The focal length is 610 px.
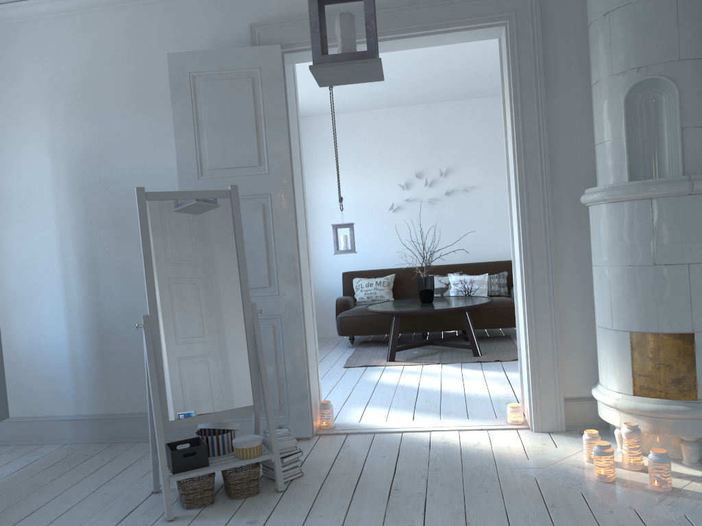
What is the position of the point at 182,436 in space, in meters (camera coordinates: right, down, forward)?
(-1.07, 1.03, 3.85)

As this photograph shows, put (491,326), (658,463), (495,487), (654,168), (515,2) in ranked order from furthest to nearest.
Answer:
(491,326) → (515,2) → (654,168) → (495,487) → (658,463)

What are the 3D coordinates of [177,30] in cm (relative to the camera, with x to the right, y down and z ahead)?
(-106, -149, 372)

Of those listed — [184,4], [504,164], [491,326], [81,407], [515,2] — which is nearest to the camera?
[515,2]

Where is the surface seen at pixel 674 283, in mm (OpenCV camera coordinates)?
(1483, 42, 2788)

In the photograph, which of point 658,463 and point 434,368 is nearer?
point 658,463

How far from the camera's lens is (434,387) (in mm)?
4707

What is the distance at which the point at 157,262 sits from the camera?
9.37 ft

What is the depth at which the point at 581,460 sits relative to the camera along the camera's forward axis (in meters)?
3.00

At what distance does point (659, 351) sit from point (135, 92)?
10.8 ft

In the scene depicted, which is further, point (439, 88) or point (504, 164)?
point (504, 164)

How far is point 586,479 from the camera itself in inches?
109

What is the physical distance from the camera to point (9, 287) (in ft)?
13.1

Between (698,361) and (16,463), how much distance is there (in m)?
3.77

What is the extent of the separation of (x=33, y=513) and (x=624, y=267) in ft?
10.00

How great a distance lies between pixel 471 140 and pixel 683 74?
4.64 m

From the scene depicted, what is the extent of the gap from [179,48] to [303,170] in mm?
1052

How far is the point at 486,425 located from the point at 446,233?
13.5 feet

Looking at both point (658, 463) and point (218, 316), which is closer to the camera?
point (658, 463)

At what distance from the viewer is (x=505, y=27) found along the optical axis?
342 centimetres

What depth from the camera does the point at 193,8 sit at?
3701 mm

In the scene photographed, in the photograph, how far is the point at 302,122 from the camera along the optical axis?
7.66 meters

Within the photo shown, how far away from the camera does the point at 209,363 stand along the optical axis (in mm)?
2918
